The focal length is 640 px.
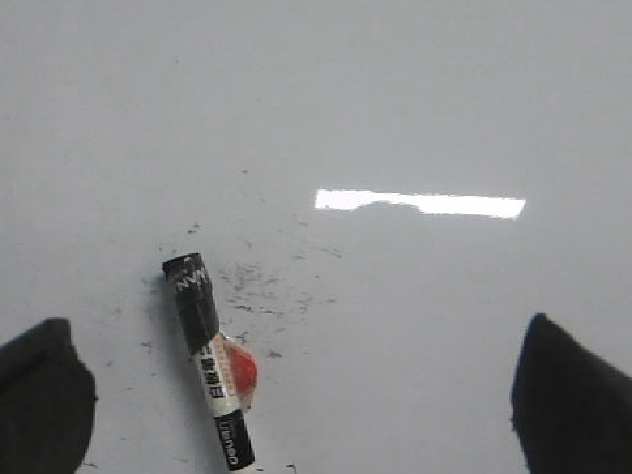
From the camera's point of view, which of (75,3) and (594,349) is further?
(594,349)

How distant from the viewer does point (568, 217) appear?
35.8 centimetres

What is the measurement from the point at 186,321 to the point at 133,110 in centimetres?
11.6

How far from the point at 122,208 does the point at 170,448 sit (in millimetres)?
131

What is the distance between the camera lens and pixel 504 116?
353 mm

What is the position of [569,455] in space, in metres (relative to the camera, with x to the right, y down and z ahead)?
(0.035, 0.030, 0.091)

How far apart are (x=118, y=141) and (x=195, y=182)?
46mm

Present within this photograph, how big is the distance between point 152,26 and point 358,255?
16.5 centimetres

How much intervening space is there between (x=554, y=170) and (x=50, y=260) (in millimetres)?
277

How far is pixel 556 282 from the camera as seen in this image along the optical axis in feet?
1.181

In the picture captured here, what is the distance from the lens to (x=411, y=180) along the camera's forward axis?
35.1 cm

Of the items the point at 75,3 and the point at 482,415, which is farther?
the point at 482,415

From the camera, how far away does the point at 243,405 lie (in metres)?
0.338

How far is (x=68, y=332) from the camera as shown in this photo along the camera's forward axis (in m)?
0.100

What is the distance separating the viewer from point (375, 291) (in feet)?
1.155

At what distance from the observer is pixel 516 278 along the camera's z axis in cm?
35.8

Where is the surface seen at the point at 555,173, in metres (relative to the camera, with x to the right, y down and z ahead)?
(0.132, -0.035, 0.356)

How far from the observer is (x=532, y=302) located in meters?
0.359

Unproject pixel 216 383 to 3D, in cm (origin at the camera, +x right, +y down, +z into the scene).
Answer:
(-5.0, 7.3, 32.0)

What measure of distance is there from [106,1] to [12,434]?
1.007ft
